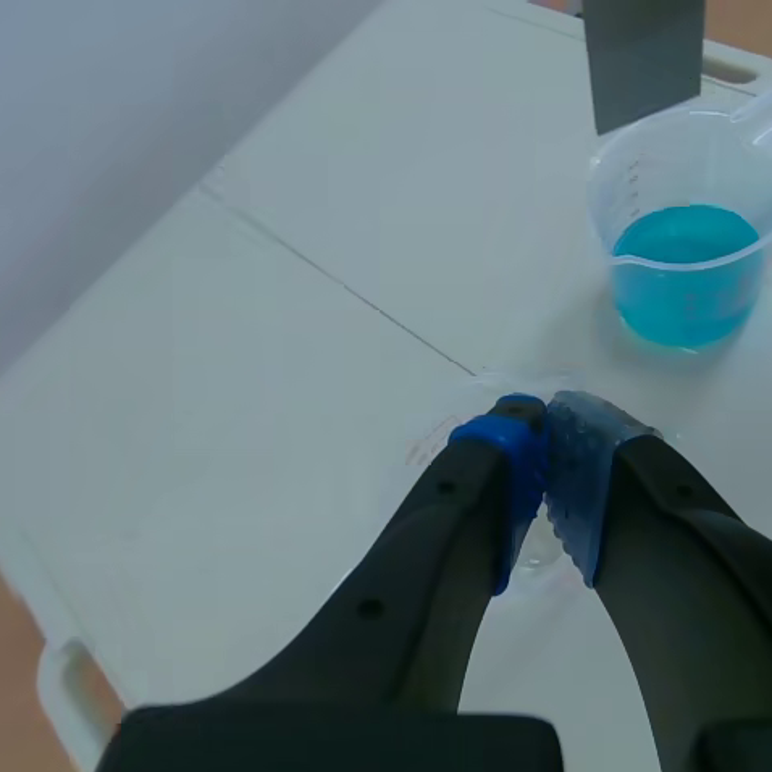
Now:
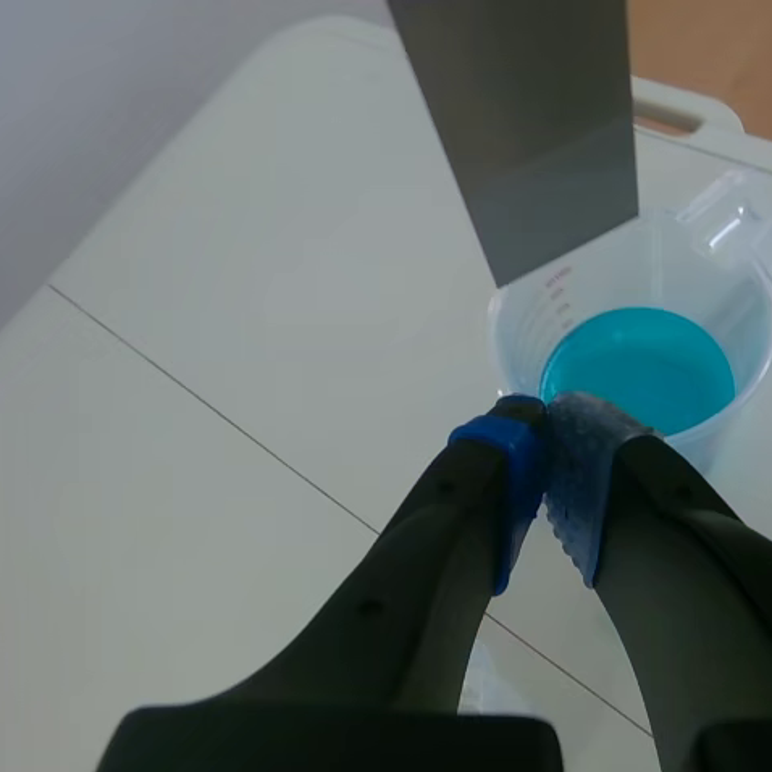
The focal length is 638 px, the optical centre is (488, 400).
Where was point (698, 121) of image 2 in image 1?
[754, 75]
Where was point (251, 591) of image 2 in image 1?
[366, 412]
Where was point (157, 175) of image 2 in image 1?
[293, 103]
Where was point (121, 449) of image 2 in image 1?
[262, 309]
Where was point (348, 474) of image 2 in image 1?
[448, 329]
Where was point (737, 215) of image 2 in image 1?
out of view
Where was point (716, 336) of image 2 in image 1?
[754, 222]
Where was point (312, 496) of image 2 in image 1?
[418, 345]
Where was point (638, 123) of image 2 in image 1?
[704, 74]
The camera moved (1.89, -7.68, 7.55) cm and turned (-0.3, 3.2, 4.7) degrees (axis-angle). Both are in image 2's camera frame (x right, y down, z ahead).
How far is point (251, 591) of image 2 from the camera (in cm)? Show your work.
In image 1: (366, 412)
Lens distortion: small
With the camera's turn undone = (366, 412) rotated by (0.3, -3.2, -4.7) degrees = (330, 420)
Disparity in y = 420 - 591 = -171 px
Pixels from centre = 420 - 400 = 20 px
Depth = (focal length * move down - pixels from centre * move ahead) / disparity = (638 * (-7.68) - 20 * 7.55) / (-171) = (-4899.84 - 151) / (-171) = -5050.84 / (-171) = 29.5 cm
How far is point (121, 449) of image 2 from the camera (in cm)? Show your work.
In image 1: (262, 309)
Lens distortion: small
With the camera's turn undone = (262, 309) rotated by (0.3, -3.2, -4.7) degrees = (214, 324)
Disparity in y = 324 - 449 = -125 px
Pixels from centre = 324 - 400 = -76 px
Depth = (focal length * move down - pixels from centre * move ahead) / disparity = (638 * (-7.68) - (-76) * 7.55) / (-125) = (-4899.84 - (-573.8)) / (-125) = -4326.04 / (-125) = 34.6 cm
